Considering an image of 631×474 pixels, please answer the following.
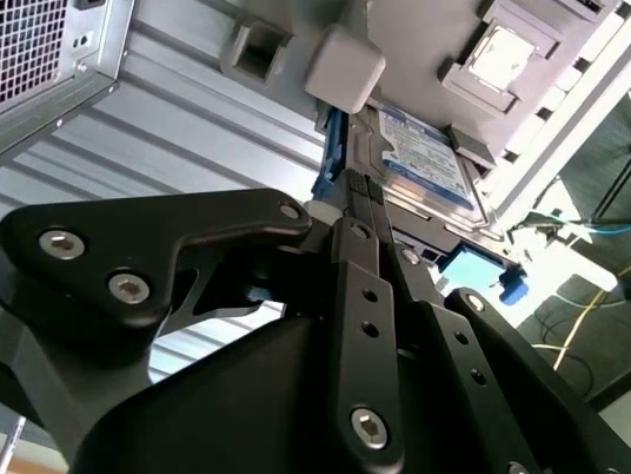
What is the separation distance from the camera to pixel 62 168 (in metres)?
0.40

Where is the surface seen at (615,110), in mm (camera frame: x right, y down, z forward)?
(757, -320, 1141)

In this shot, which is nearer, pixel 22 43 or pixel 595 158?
pixel 22 43

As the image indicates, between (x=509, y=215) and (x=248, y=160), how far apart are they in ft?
0.74

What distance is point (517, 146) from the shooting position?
1.179ft

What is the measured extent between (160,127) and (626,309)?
5.191ft

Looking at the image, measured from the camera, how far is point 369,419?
0.07 meters

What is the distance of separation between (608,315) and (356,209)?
164.2 cm

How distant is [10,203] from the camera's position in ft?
1.40

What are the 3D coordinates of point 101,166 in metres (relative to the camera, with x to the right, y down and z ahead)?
(-0.181, -0.060, 0.398)

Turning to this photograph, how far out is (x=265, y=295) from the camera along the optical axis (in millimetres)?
112

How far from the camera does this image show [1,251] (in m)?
0.07

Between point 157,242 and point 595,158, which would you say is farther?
point 595,158

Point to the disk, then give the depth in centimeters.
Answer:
(426, 155), 28.7 centimeters

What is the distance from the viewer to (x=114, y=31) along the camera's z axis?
32.4 centimetres

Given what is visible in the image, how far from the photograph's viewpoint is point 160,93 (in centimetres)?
35.9

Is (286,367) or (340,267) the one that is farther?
(340,267)

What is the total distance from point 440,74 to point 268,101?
0.422 ft
